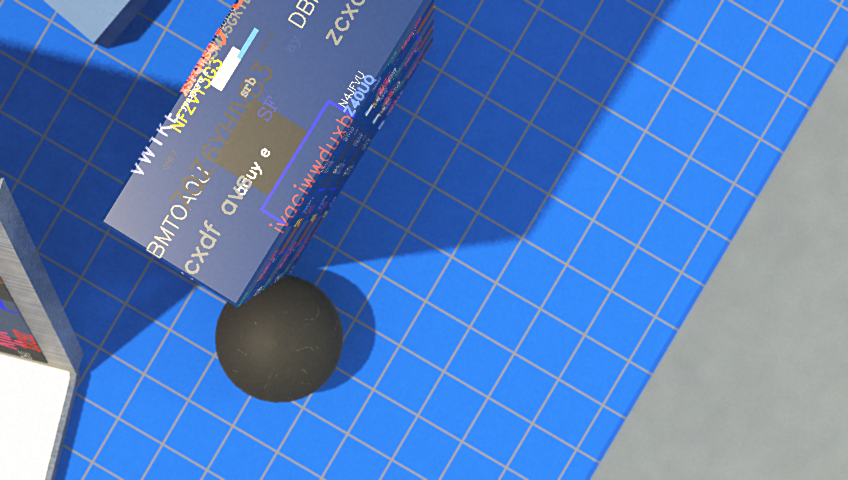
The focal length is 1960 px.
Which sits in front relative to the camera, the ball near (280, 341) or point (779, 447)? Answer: The ball near (280, 341).
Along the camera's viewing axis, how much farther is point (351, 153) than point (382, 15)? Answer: 0.102 metres.
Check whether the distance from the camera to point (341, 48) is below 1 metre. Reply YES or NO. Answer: YES.
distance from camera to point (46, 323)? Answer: 0.599 metres.
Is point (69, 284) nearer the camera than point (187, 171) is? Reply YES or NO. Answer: NO.
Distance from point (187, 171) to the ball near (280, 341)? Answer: 0.161 metres.
